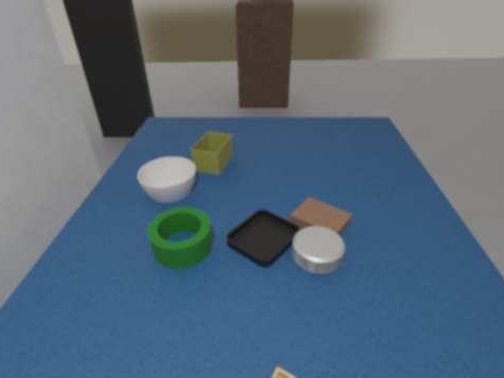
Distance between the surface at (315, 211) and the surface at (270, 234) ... 10.1 centimetres
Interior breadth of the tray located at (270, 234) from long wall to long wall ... 9.1 centimetres
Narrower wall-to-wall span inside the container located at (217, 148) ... 6.7 centimetres
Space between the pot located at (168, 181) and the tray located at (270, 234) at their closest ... 15.2 centimetres
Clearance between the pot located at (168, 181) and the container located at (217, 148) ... 3.0 centimetres
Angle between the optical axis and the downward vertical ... 55 degrees
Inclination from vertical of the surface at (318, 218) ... 90 degrees
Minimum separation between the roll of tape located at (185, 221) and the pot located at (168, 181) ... 7.0 centimetres
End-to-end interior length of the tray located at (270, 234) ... 10.5 centimetres
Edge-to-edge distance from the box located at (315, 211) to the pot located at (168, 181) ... 22.3 centimetres
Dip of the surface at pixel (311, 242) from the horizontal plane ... 0 degrees
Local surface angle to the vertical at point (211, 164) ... 0 degrees
